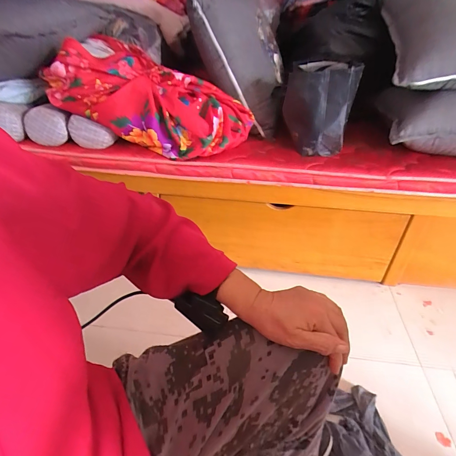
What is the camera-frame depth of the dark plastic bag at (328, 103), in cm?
98.2
